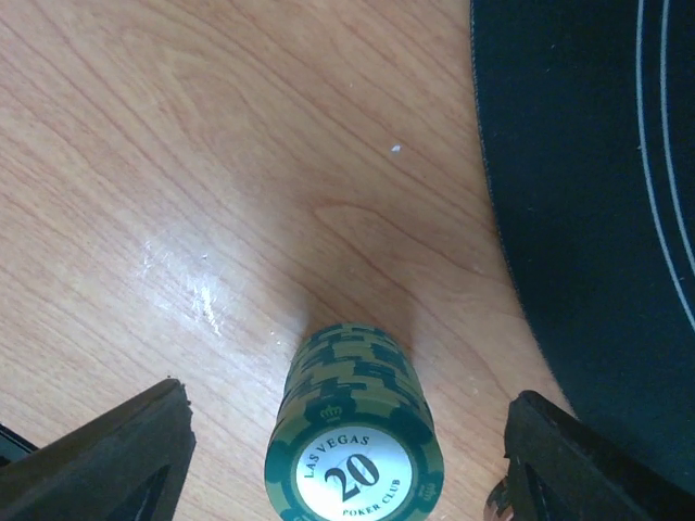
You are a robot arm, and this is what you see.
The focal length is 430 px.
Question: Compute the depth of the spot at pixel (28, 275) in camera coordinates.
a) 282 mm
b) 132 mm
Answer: b)

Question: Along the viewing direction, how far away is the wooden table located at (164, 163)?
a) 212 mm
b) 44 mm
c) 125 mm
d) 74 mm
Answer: c)

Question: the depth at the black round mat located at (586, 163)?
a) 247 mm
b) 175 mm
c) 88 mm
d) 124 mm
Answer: d)

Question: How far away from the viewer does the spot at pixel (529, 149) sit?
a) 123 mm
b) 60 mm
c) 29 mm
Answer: a)

